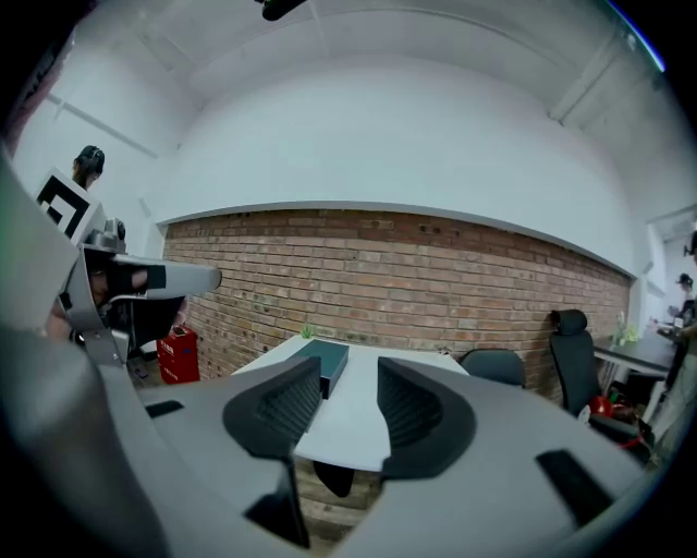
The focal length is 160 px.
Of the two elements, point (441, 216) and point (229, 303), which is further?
point (229, 303)

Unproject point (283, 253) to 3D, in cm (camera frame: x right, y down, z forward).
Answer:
(-36.0, -12.6, 87.3)

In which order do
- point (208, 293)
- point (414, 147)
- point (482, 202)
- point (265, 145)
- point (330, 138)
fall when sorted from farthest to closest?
point (208, 293), point (265, 145), point (330, 138), point (414, 147), point (482, 202)

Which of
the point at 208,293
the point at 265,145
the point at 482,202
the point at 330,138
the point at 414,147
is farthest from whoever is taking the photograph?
the point at 208,293

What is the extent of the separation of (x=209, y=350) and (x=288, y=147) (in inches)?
57.14

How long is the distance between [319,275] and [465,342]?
83.1 cm

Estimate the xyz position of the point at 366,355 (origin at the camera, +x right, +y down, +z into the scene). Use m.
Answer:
(0.078, 0.345, 0.667)

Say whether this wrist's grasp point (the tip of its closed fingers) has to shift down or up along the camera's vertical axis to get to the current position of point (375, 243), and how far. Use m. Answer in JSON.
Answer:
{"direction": "up", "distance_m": 0.215}

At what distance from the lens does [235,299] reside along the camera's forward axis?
90.8cm

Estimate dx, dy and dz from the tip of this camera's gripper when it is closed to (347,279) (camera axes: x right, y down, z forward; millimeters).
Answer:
(4, -36, 704)

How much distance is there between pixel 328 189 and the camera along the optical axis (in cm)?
70.6

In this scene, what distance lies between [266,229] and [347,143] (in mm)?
661

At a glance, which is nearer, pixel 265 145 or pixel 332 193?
pixel 332 193

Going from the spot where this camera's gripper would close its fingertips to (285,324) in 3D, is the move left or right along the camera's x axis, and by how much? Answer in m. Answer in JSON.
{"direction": "left", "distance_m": 0.334}

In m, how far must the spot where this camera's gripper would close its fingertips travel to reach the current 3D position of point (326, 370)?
0.359

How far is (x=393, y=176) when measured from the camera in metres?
0.665

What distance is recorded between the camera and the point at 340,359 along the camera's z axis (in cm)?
47.6

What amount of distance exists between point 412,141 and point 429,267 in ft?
2.132

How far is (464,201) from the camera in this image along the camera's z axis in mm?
612

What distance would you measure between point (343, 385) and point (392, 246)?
630 mm

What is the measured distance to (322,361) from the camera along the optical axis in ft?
1.466

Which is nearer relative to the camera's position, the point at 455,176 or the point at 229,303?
the point at 455,176

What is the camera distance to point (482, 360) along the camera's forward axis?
618 millimetres

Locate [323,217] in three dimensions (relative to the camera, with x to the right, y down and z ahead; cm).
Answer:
(-13.1, -31.6, 84.9)

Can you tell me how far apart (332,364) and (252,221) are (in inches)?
37.57

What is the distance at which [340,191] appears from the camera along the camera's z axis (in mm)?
697

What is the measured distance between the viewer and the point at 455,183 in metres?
0.621
